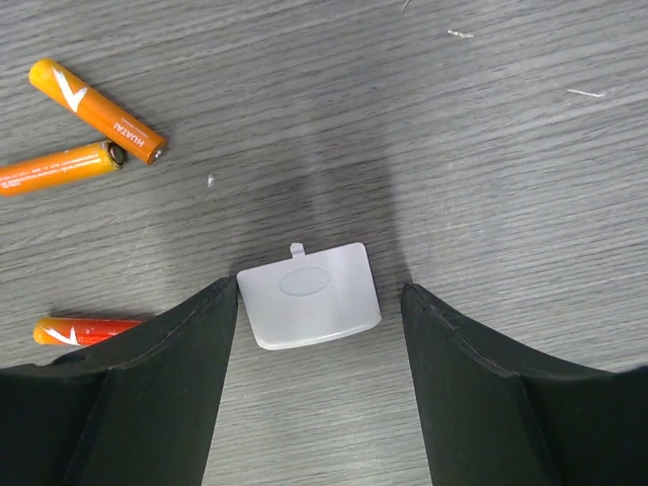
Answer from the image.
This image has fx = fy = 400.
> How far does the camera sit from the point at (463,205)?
142 millimeters
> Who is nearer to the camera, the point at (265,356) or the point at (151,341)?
the point at (151,341)
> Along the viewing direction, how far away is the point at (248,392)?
166 millimeters
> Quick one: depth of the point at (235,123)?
133 millimeters
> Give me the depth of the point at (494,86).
130 millimeters
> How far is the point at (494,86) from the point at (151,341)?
127 millimeters
